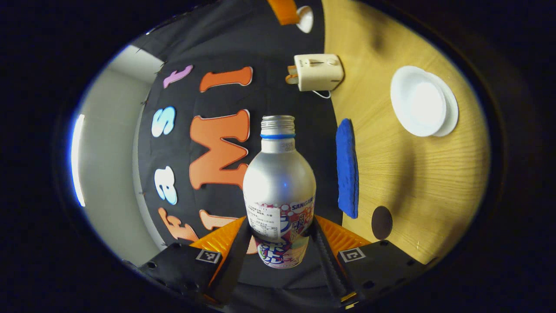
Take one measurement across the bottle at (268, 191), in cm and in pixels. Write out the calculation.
Real size ≈ 5.6 cm
Edge pixels: (243, 191), (315, 191)
Apparent size = 315 - 243 = 72 px
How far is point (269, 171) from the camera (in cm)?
9.8
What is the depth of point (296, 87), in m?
0.583
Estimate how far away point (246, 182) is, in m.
0.107
